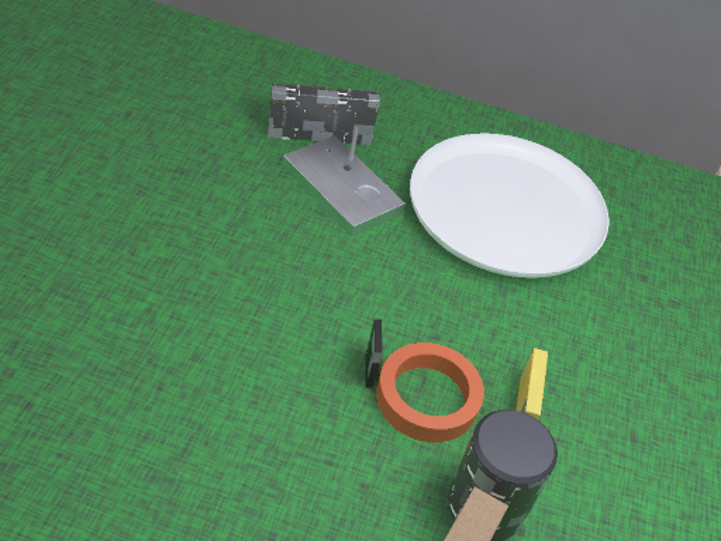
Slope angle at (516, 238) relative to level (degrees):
0 degrees
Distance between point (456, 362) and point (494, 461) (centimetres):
18.9cm
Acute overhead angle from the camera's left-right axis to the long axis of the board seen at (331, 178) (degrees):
52 degrees
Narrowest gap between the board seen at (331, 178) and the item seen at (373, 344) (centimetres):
17.1cm
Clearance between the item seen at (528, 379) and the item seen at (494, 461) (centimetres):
4.5cm
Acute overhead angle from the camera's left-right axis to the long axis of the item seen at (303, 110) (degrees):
4 degrees
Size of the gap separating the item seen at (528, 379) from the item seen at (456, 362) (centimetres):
3.8cm
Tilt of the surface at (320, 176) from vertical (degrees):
90 degrees
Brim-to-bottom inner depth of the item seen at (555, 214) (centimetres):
2.0cm
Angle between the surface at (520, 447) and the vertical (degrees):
90 degrees
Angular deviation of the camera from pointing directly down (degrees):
44 degrees
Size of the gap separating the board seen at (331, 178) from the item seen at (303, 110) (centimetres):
0.7cm
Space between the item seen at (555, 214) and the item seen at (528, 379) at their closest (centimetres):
12.9cm
